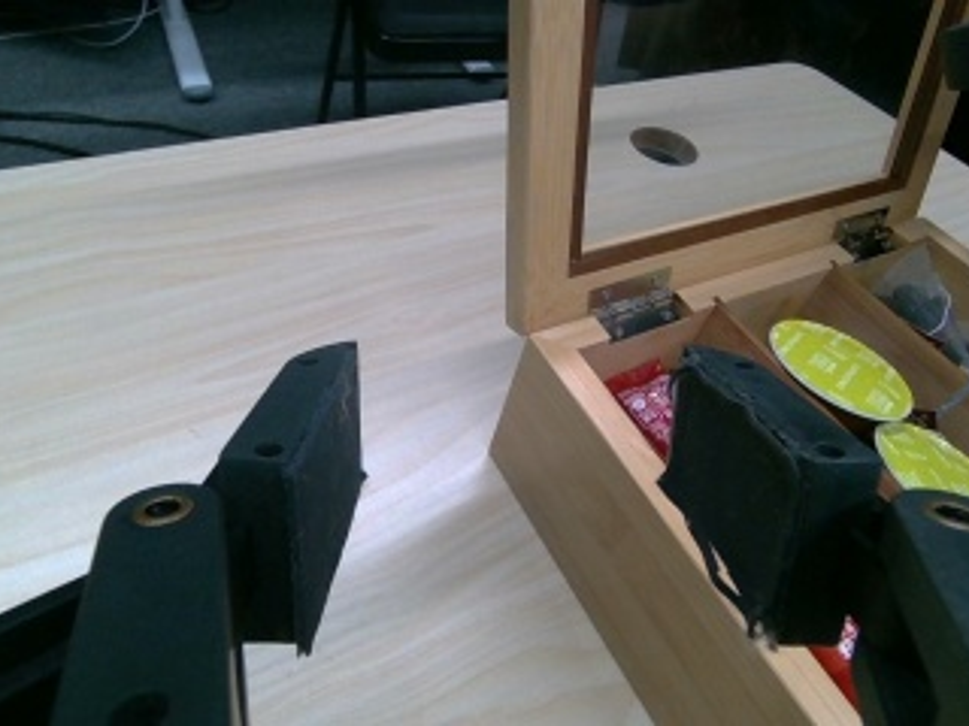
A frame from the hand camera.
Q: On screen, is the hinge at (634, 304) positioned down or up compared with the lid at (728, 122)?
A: down
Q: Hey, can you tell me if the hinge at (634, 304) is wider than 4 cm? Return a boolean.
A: false
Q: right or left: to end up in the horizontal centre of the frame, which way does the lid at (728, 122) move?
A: left
